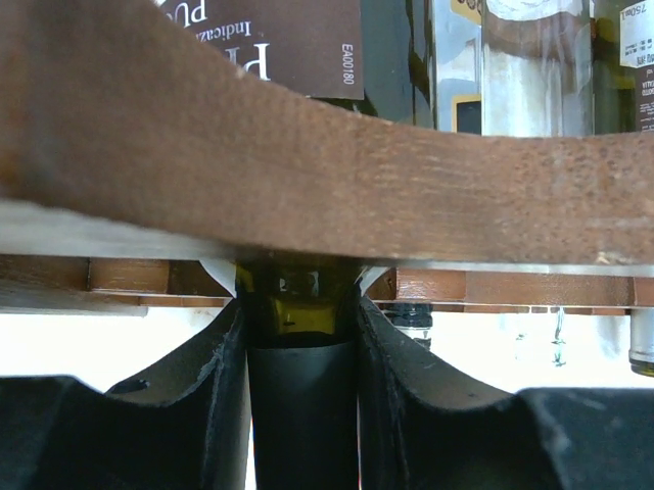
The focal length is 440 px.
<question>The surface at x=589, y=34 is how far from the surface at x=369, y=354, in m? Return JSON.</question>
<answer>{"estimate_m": 0.304}</answer>
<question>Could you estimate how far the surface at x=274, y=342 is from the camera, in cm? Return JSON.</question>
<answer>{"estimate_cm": 11.2}</answer>
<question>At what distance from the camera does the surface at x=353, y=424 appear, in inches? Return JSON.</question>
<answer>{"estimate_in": 4.5}</answer>
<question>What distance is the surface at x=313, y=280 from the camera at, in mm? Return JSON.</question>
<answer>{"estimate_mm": 111}</answer>
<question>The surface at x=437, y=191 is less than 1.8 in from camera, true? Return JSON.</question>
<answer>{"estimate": false}</answer>
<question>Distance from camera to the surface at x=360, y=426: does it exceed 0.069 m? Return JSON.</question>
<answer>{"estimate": true}</answer>
